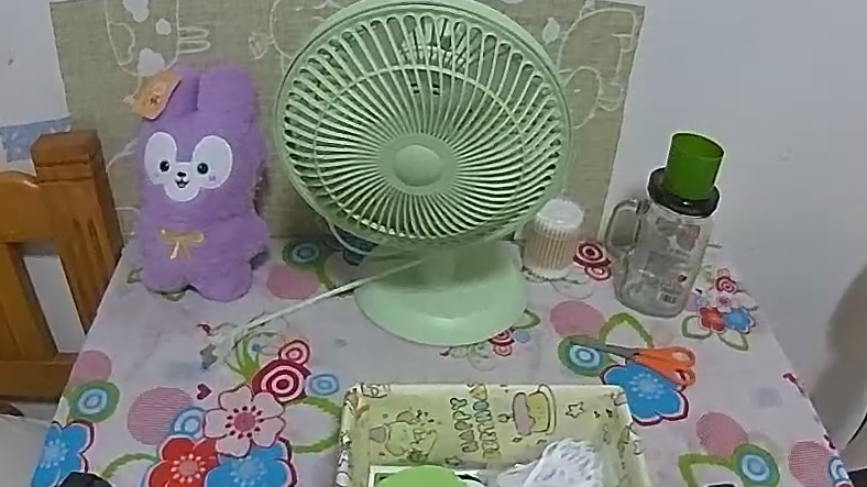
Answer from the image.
Which is horizontally closer to the image's right edge, the purple plush rabbit or the green desk fan?
A. the purple plush rabbit B. the green desk fan
B. the green desk fan
Suppose the robot is aiming for the green desk fan but is positioned above the purple plush rabbit by mistake. To fix this, should it move right or left?
A. left B. right
B. right
